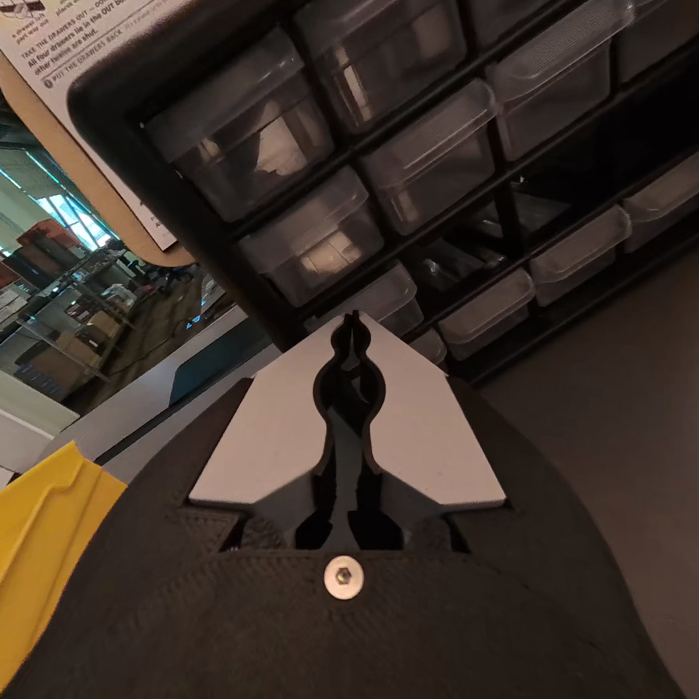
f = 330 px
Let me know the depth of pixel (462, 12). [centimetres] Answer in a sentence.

From where the picture was taken, pixel (462, 12) is about 11.6 cm away.

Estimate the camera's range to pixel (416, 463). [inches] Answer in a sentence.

Pixel (416, 463) appears at a camera distance of 2.8 in.

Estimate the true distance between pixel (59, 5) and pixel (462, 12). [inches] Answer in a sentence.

The real-world distance between pixel (59, 5) and pixel (462, 12) is approximately 14.8 in.

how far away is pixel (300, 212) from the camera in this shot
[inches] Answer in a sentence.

Pixel (300, 212) is at a depth of 5.2 in.

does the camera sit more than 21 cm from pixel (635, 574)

no

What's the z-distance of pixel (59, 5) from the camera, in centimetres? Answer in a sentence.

The camera sees pixel (59, 5) at a depth of 28.5 cm.

